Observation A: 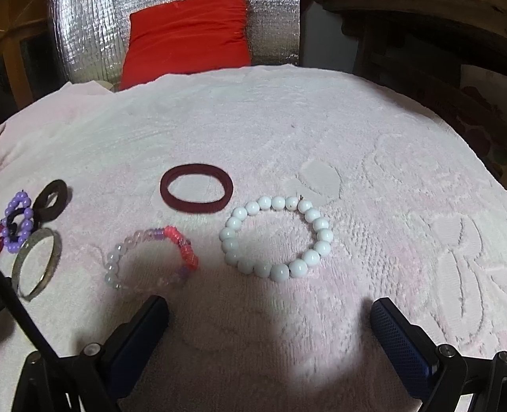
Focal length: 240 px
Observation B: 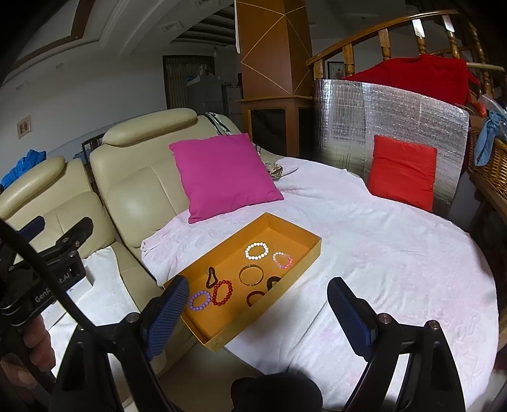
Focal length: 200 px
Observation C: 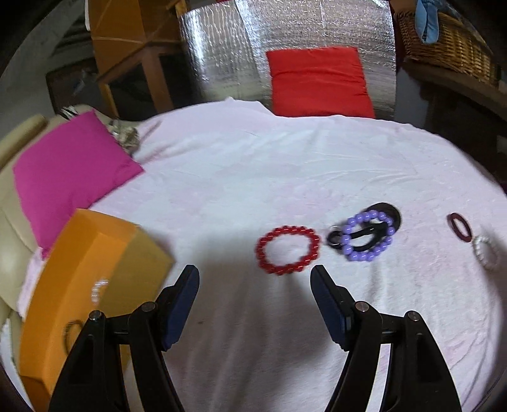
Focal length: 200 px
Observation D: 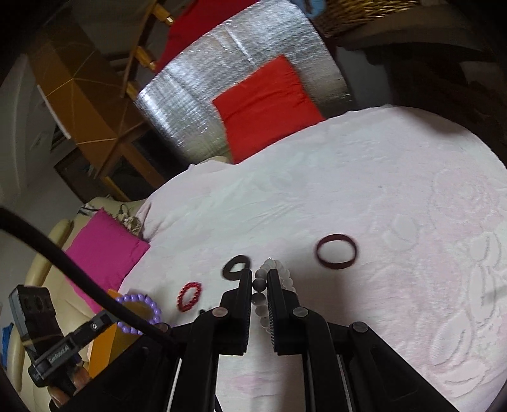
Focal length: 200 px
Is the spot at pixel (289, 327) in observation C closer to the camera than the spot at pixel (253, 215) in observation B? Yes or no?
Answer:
yes
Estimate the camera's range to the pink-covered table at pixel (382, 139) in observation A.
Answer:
21.9 cm
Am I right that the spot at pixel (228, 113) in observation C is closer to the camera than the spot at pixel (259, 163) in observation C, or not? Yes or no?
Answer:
no
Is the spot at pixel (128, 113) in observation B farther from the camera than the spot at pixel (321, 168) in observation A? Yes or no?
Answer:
yes
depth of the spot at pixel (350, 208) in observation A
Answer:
15.1 cm
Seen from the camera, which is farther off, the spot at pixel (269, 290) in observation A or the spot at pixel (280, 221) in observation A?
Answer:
the spot at pixel (280, 221) in observation A
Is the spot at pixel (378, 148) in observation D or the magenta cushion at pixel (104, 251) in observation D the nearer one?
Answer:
the spot at pixel (378, 148) in observation D
